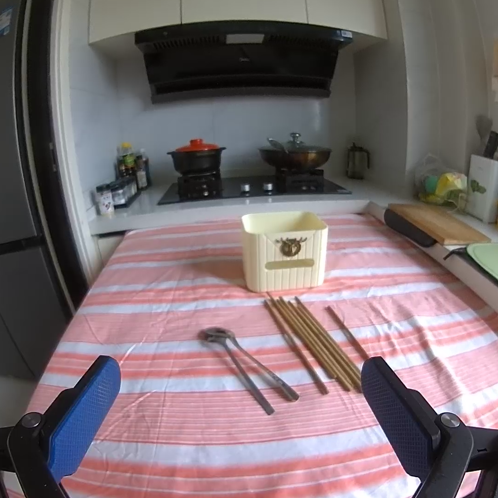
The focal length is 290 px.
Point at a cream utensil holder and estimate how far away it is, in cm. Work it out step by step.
Position in the image: (284, 247)
Edges: (242, 253), (326, 249)
Span in pixels = sqrt((326 - 242)^2 + (253 - 249)^2) = 84 px
Real span: about 16.2 cm
Depth = focal length * real span / span in pixels = 290 * 16.2 / 84 = 55.9 cm
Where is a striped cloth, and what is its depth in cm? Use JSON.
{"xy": [310, 481], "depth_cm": 23.5}
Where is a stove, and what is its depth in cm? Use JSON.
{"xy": [202, 187], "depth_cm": 112.8}
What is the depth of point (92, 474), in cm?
23.7
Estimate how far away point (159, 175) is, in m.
1.387
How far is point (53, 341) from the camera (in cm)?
106.4
